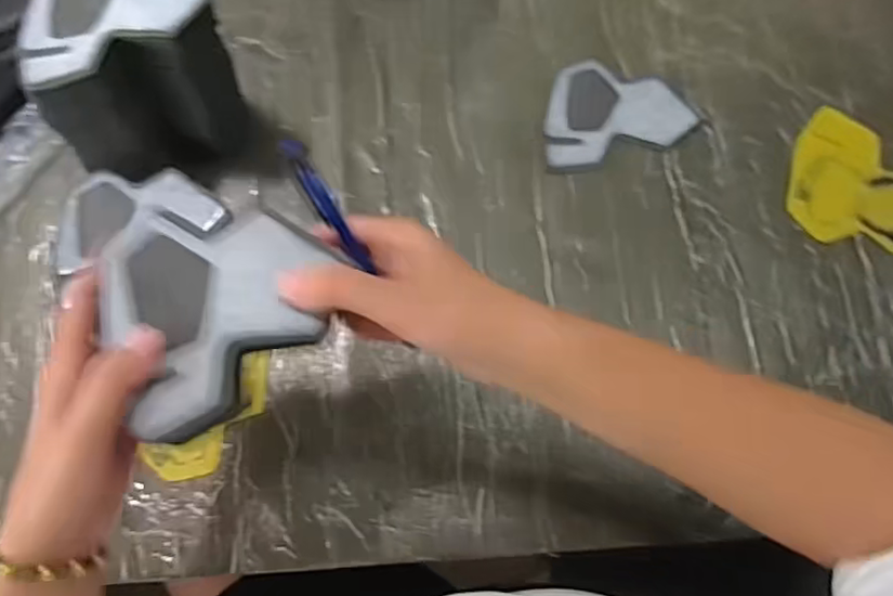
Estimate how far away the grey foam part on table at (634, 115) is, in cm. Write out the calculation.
Edges: (545, 156), (700, 117)
True span ≈ 12.9 cm
Span in pixels = √((700 − 545)² + (156 − 117)²) = 160 px
Focal length ≈ 670 px
Depth = focal length × true span ÷ span in pixels = 670 × 12.9 ÷ 160 = 54.0 cm
